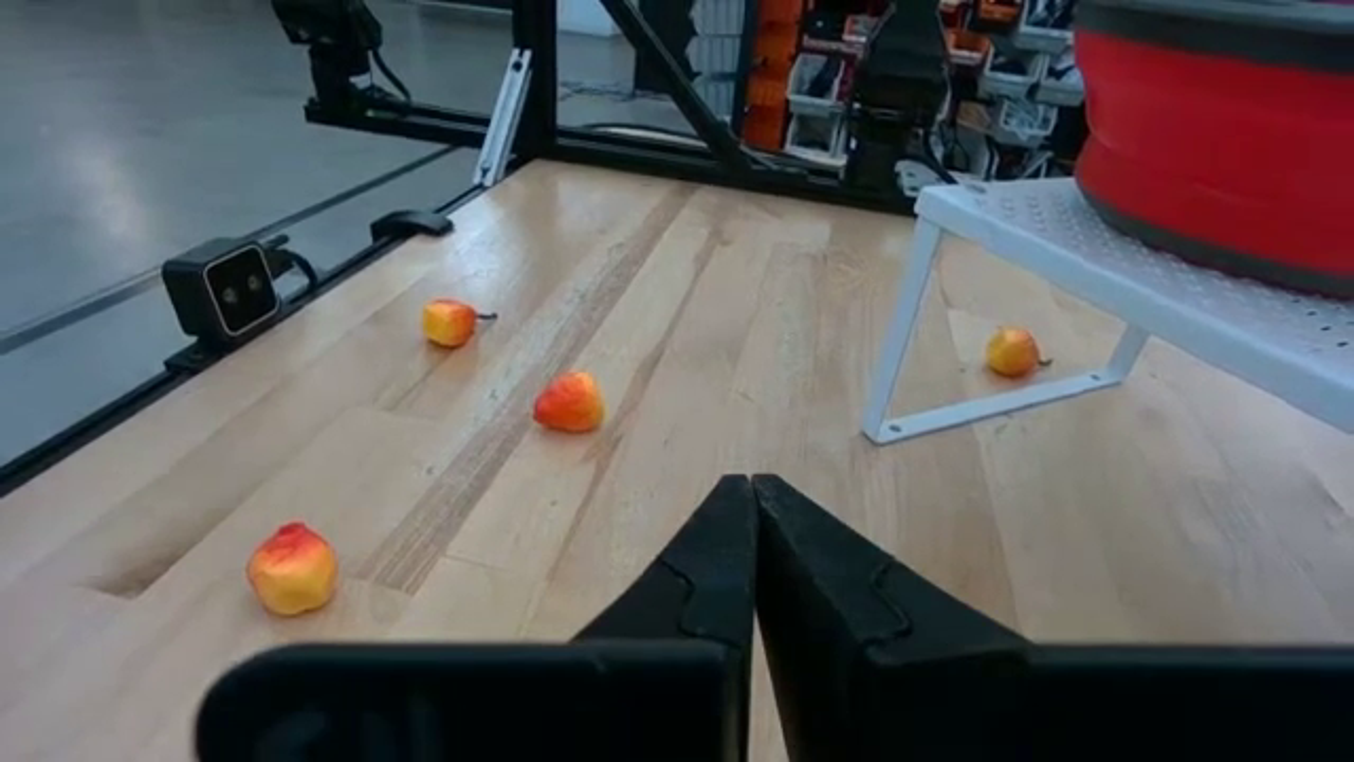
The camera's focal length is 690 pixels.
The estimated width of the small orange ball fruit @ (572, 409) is 3.4 centimetres.
